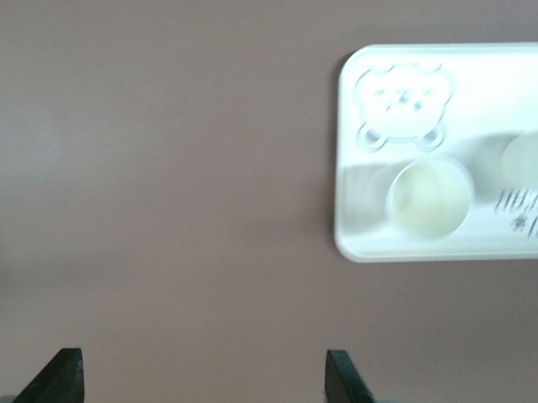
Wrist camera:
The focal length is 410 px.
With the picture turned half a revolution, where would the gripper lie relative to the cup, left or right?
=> right
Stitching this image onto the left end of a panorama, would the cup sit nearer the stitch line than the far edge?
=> yes
